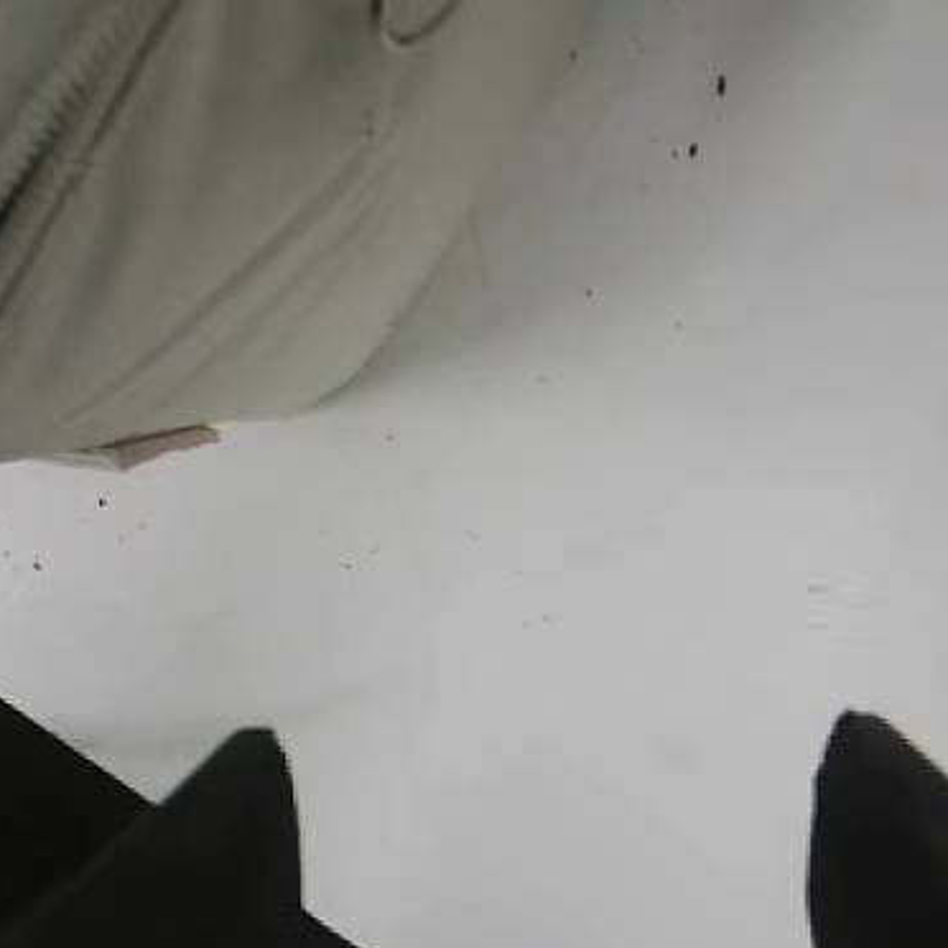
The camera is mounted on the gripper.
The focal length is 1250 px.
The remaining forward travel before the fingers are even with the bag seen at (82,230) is 4.7 centimetres.
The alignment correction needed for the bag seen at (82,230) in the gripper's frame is 5.2 centimetres left and 4.9 centimetres up.
